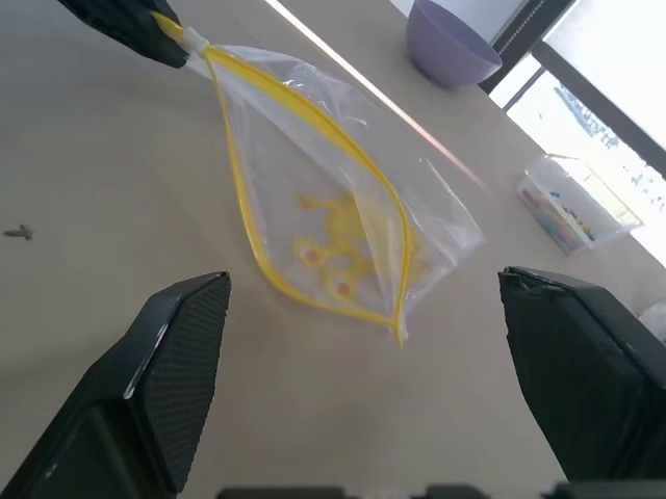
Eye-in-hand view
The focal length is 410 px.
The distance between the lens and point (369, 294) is 0.215 meters.
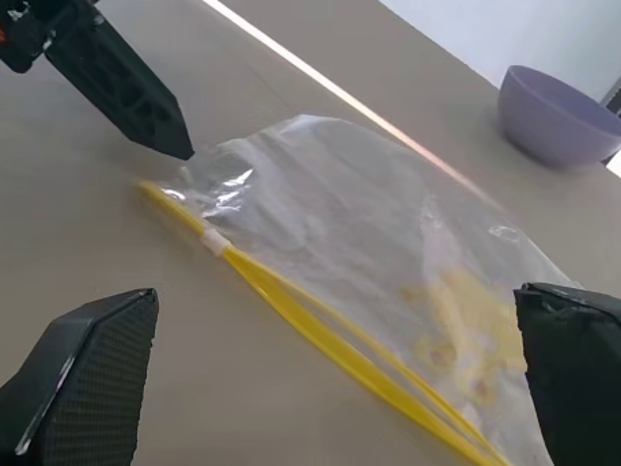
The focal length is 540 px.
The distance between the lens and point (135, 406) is 0.087 meters.
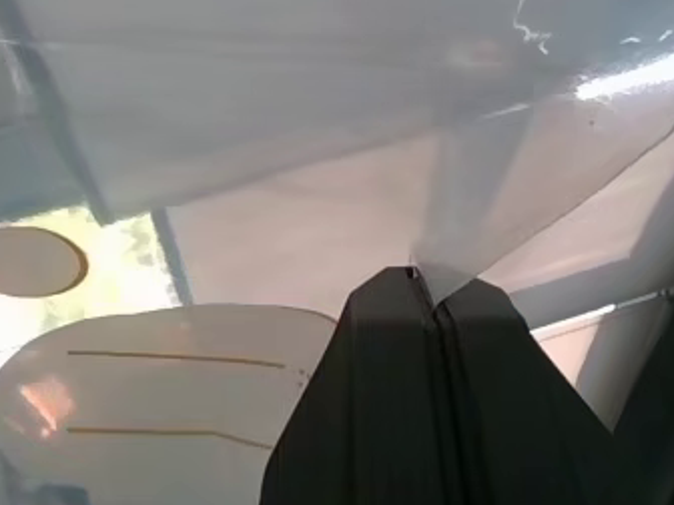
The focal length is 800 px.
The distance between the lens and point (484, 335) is 0.082 meters.
